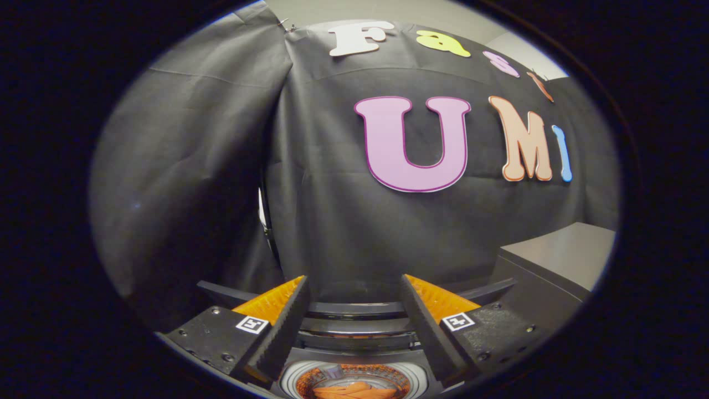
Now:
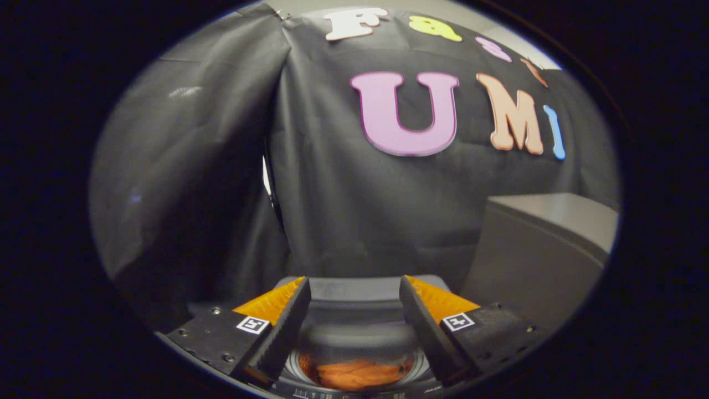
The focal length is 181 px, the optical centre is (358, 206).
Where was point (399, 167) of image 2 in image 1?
[403, 205]
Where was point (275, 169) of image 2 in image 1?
[271, 206]
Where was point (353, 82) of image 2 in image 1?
[358, 107]
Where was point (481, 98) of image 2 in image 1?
[492, 124]
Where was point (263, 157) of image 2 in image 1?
[259, 191]
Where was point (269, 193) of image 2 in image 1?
[265, 230]
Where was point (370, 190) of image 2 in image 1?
[372, 228]
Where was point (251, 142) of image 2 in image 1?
[245, 172]
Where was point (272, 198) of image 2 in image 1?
[269, 236]
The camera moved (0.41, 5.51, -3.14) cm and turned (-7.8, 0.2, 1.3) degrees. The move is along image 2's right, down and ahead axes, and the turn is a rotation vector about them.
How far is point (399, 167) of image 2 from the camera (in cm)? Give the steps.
Same point in image 1: (403, 205)
Lens distortion: too large to triangulate
Depth ≈ 49.1 cm
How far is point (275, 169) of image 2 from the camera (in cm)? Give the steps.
Same point in image 1: (271, 206)
Lens distortion: too large to triangulate
Depth ≈ 41.7 cm
